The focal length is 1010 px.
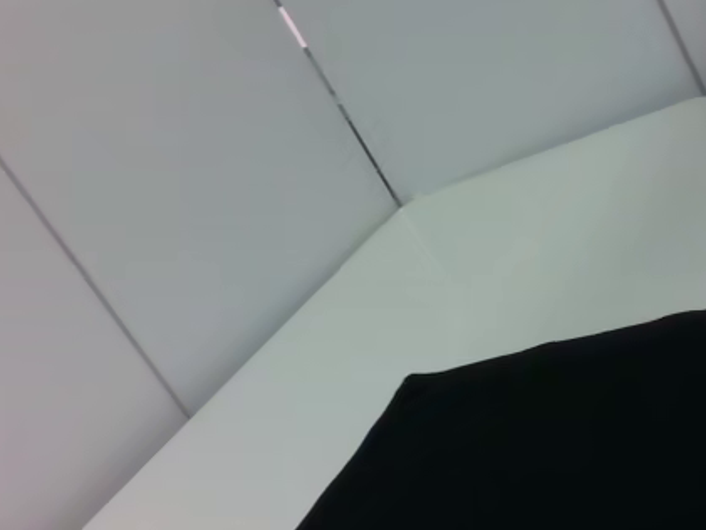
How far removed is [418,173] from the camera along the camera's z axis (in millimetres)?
1217

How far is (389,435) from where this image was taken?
0.699 meters

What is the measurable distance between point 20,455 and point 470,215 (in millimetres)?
491

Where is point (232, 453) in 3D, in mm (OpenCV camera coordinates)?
(-99, 156, 847)

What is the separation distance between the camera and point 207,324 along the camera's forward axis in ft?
3.456

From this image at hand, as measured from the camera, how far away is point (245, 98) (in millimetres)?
1124

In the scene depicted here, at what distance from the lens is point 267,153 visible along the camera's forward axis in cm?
113.4

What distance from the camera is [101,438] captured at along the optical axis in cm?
96.3

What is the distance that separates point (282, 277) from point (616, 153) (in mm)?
385

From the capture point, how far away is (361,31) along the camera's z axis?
1136 millimetres

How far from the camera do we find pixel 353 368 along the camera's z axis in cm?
86.4

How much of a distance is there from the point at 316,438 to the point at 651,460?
0.326 meters

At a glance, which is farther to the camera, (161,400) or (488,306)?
(161,400)

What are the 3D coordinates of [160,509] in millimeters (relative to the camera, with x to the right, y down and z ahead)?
(-154, 196, 831)

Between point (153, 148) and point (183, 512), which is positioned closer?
point (183, 512)

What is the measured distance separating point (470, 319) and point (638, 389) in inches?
9.96

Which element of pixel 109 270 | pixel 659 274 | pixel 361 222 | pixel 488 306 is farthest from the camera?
pixel 361 222

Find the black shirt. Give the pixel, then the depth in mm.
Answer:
(663, 485), 480 mm
